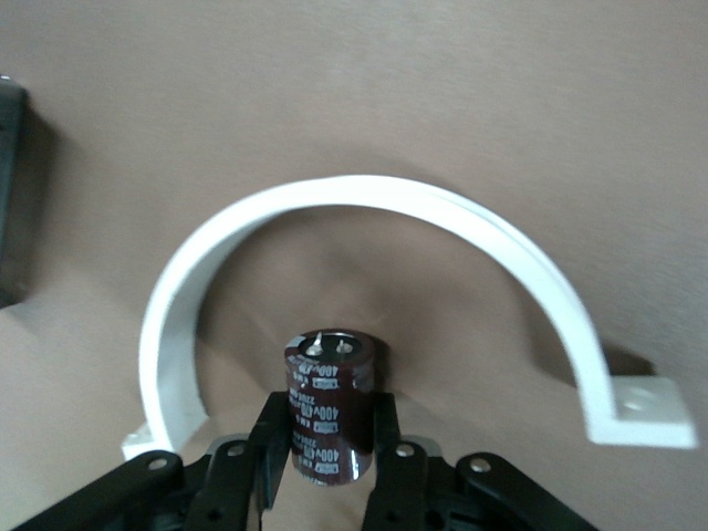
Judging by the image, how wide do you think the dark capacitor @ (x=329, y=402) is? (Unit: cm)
2.7 centimetres.
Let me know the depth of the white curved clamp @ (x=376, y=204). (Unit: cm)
12.1 centimetres.
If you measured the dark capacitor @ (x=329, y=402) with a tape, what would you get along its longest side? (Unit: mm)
52 millimetres.
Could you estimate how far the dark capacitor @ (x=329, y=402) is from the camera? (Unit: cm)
13.4 centimetres.
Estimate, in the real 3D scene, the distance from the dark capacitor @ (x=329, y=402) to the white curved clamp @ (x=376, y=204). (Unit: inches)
2.5 inches.
